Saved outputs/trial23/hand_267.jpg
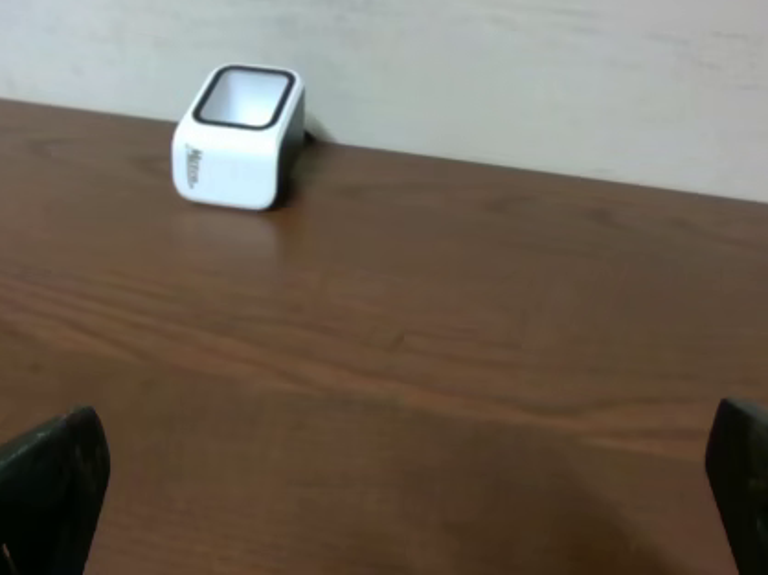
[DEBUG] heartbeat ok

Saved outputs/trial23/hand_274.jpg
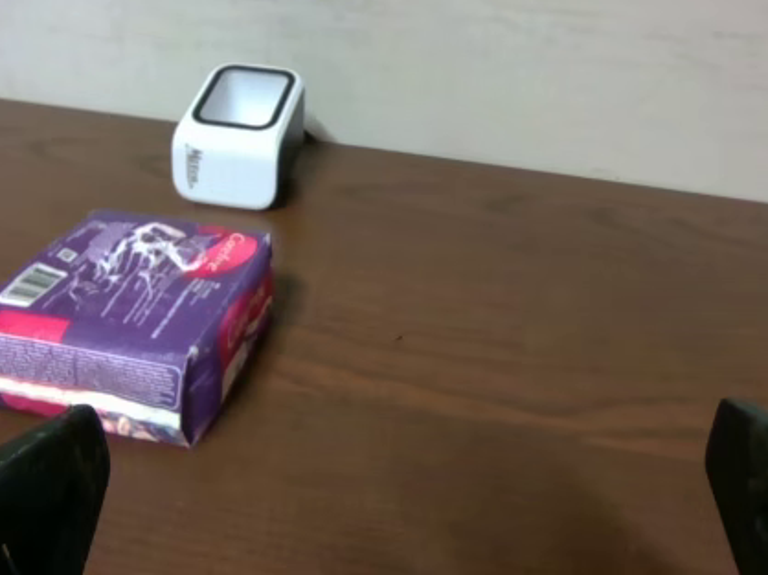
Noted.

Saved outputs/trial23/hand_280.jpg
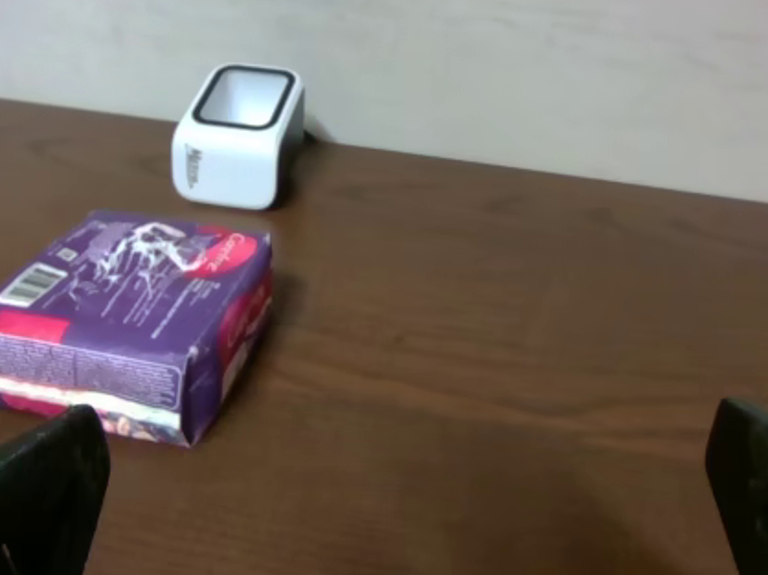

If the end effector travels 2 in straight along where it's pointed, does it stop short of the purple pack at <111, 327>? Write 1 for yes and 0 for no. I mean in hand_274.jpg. 1
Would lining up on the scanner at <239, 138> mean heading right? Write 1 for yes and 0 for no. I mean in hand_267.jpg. 0
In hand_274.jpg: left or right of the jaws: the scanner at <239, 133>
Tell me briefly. The answer is left.
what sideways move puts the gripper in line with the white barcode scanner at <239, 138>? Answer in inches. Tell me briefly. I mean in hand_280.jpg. 4.9 in to the left, approximately.
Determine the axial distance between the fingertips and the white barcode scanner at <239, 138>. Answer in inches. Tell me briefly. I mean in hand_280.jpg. Roughly 14.8 in.
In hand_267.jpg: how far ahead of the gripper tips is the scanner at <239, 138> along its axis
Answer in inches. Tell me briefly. It's 14.8 in.
